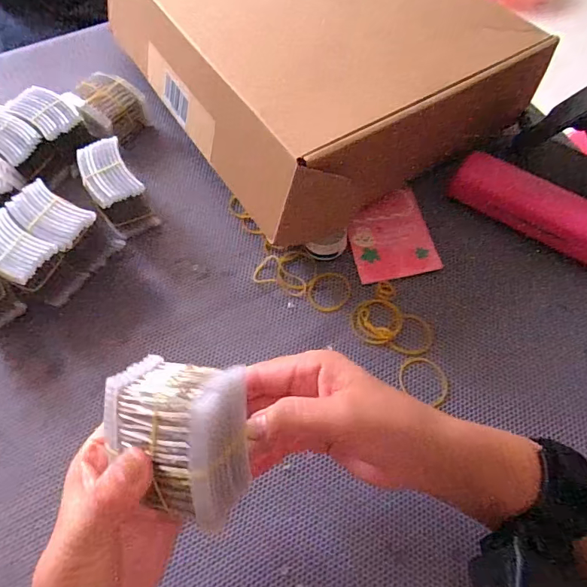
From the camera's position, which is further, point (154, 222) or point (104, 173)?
point (154, 222)

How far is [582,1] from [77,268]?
1548mm

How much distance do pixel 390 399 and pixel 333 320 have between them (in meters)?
0.132

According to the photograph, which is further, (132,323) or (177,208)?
(177,208)

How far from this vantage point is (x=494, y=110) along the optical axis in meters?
0.400

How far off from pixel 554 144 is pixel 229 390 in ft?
1.106

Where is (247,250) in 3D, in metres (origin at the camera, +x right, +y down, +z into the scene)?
(-0.040, -0.037, 0.392)

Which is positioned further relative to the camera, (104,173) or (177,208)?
(177,208)

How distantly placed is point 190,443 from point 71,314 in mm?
234

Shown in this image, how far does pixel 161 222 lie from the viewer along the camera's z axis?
1.321 ft

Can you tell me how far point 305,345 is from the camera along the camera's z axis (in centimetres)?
35.5

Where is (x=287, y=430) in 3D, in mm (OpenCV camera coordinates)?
(-3, 66, 219)

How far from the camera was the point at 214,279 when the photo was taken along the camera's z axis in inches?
15.05

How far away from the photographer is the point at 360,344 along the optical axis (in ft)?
1.155

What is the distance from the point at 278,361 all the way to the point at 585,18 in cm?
150.3

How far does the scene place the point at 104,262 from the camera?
0.386m

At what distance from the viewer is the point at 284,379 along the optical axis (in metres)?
0.245

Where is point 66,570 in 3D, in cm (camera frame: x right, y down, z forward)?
(-10.1, 12.3, 20.1)

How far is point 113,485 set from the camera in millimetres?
190

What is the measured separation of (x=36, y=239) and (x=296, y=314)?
0.678 ft

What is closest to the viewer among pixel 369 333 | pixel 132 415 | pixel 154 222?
pixel 132 415

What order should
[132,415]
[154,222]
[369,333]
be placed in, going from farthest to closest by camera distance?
1. [154,222]
2. [369,333]
3. [132,415]

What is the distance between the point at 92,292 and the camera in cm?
37.8
